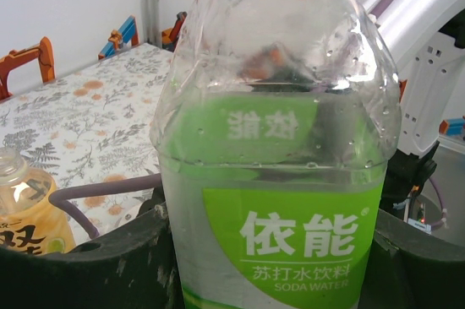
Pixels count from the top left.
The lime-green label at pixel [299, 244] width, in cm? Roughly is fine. approx. 4 centimeters
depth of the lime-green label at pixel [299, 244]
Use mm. approx. 79 millimeters
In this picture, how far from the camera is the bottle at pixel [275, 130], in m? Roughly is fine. approx. 0.07 meters
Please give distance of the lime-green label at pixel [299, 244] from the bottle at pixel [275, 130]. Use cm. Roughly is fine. approx. 3 centimeters
